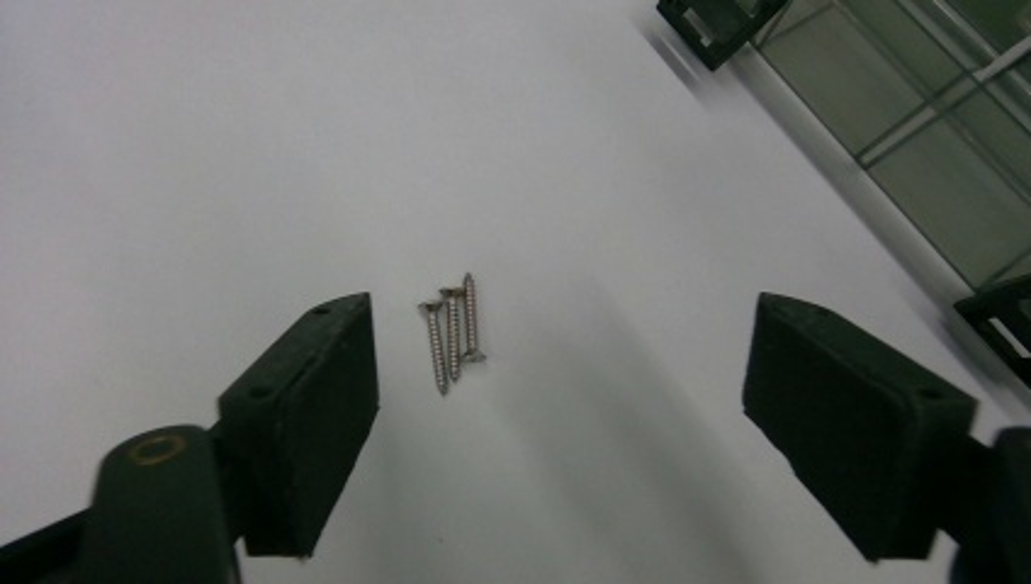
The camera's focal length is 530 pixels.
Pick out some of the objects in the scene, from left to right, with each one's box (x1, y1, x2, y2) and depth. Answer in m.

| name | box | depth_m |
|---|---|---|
| metal screw | [418, 299, 447, 394] | 0.141 |
| metal screw | [440, 287, 464, 382] | 0.142 |
| metal screw | [462, 273, 486, 363] | 0.139 |

